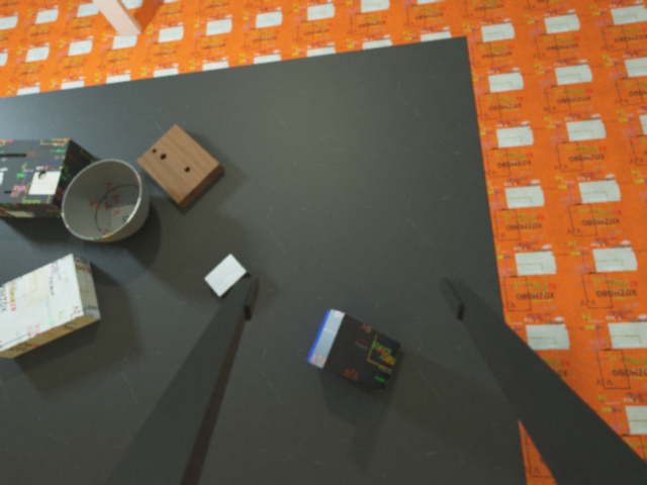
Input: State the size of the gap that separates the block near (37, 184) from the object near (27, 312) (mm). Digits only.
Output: 81
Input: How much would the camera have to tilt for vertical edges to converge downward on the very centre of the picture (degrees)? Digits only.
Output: 21
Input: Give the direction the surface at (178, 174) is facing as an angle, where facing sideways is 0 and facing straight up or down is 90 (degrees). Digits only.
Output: 90
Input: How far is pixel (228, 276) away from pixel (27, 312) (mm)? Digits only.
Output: 295
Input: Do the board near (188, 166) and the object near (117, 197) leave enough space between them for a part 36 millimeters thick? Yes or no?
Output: no
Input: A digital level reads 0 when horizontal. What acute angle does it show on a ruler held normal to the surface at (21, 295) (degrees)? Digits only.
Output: 90
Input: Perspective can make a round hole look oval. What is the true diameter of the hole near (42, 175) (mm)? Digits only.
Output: 15
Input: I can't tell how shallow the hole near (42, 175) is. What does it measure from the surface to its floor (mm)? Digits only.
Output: 4
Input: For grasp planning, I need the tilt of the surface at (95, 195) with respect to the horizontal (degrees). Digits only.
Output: 62
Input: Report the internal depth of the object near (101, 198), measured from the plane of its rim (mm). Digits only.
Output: 62
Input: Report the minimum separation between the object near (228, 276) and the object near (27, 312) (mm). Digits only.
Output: 172
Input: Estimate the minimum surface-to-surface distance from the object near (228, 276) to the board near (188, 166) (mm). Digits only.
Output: 121
